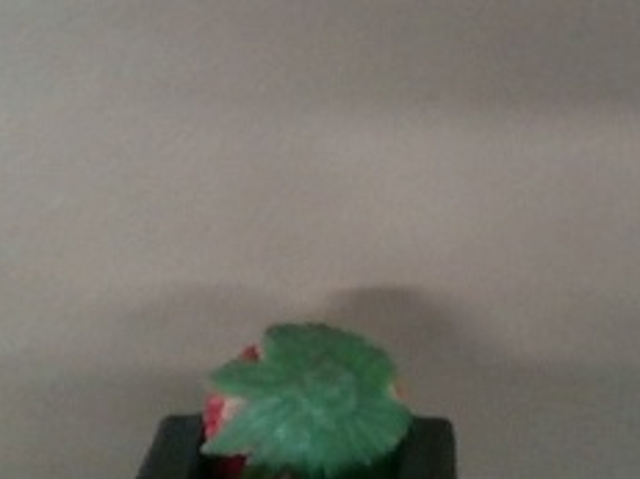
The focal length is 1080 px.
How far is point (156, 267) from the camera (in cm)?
18.0
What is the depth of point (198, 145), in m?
0.17
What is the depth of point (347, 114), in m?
0.17
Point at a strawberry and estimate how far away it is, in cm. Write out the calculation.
Position in the image: (303, 419)
Endpoints: (206, 438), (394, 451)
Size in pixels = √((394 − 206)² + (451 − 438)²) = 188 px
Real size ≈ 2.5 cm
Depth = focal length × real size / size in pixels = 1080 × 2.5 / 188 = 14.4 cm
